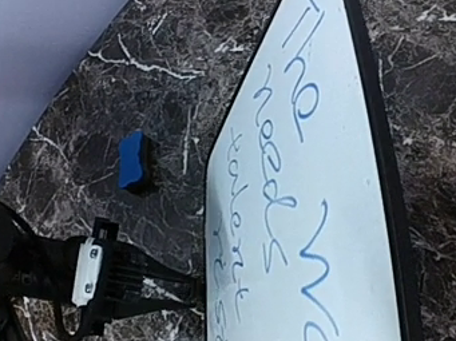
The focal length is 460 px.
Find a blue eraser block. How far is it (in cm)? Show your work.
Pixel: (134, 161)
Endpoints: (137, 131), (137, 194)
Span in the image = 194 − 131 = 63 px
Physical span ≈ 7.7 cm
Distance from the camera = focal length × physical span ÷ span in the image = 460 × 7.7 ÷ 63 = 56.2 cm
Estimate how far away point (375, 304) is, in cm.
12.3
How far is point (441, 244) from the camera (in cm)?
34.9
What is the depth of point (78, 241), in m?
0.369
